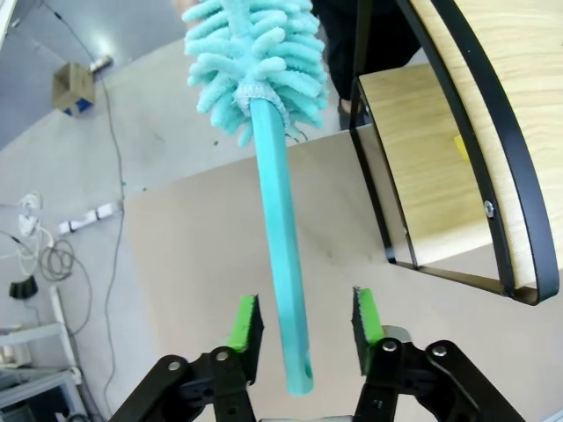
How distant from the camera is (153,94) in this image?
1.53 m

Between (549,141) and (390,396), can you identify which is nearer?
(390,396)

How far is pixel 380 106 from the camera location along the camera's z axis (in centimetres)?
29.6

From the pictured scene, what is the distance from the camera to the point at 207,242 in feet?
1.57

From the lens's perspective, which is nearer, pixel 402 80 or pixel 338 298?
pixel 402 80

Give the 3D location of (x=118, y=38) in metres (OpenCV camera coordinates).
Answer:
(-1.064, -1.133, 1.609)

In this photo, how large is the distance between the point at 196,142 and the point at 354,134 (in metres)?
1.15

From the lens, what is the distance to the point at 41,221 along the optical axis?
1581mm

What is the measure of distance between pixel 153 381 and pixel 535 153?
17.1cm

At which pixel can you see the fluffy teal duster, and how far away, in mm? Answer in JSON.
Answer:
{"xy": [273, 176], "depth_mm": 147}

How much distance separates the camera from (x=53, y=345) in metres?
1.47

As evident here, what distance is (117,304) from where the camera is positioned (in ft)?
4.76

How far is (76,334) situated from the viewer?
1.47 m

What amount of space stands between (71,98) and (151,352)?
4.850 ft

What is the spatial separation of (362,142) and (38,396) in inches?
73.20

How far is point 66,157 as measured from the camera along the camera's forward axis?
1.59 meters

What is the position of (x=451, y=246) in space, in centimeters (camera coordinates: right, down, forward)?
(15.7, 2.8, 27.4)

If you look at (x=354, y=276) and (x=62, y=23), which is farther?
(x=62, y=23)
